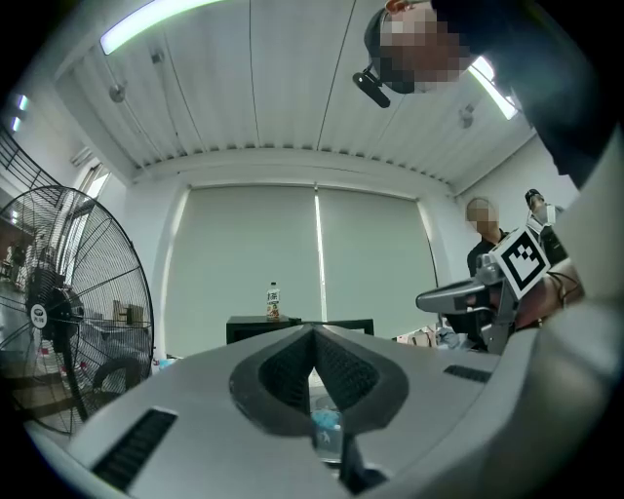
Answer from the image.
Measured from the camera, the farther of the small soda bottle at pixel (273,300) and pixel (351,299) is pixel (351,299).
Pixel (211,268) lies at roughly 1.50 meters from the camera.
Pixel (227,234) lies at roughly 1.64 meters from the camera.
